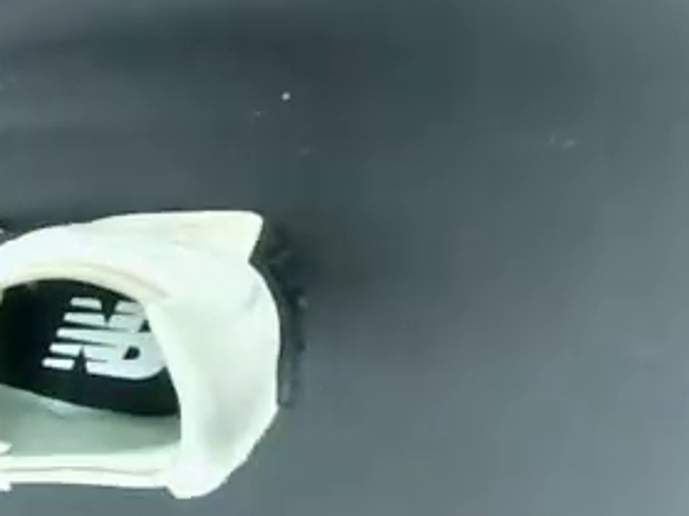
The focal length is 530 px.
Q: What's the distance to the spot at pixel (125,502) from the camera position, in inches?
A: around 9.1 in
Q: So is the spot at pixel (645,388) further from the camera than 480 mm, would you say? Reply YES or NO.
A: NO
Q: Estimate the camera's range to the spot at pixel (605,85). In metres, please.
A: around 0.221 m
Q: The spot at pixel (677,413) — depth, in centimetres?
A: around 24.6 cm
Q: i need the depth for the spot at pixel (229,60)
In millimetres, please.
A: around 208 mm
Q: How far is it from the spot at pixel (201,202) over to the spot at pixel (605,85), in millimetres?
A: around 195 mm
